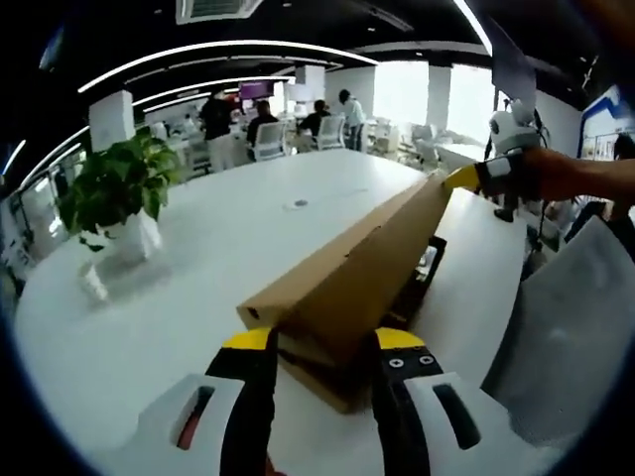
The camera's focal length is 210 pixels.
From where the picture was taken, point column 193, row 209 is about 59.6 centimeters away.
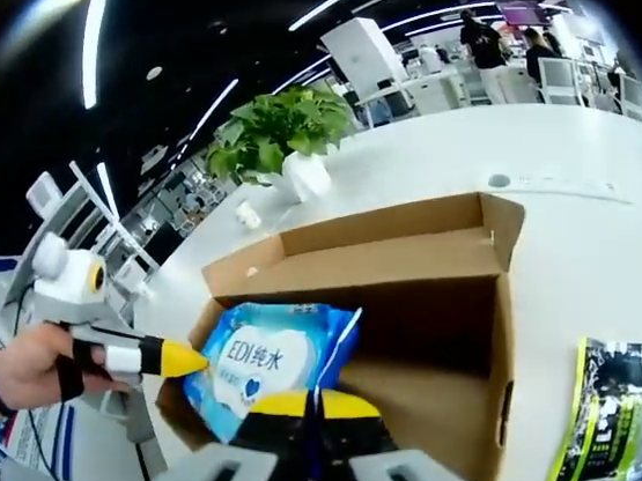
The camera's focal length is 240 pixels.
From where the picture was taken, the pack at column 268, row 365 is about 13.1 centimeters away.
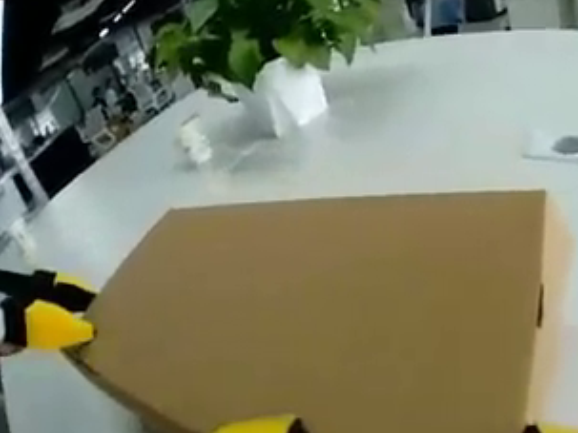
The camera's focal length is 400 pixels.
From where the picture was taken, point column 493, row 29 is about 341.4 centimeters away.
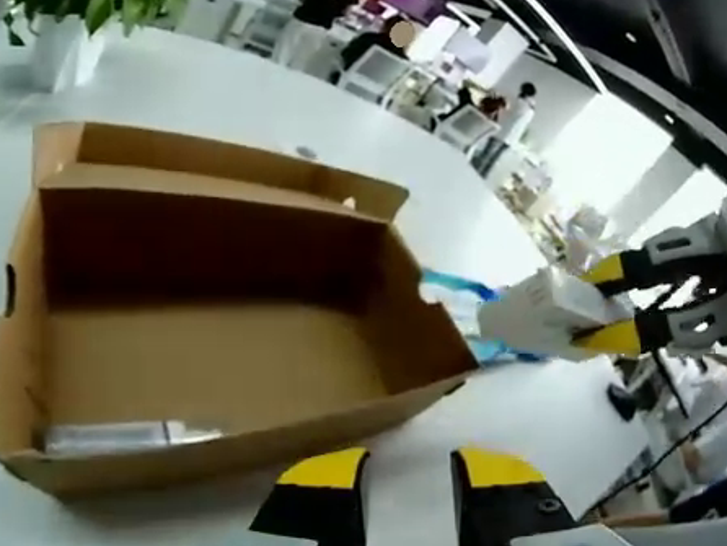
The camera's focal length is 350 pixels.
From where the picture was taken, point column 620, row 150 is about 386.9 centimeters away.
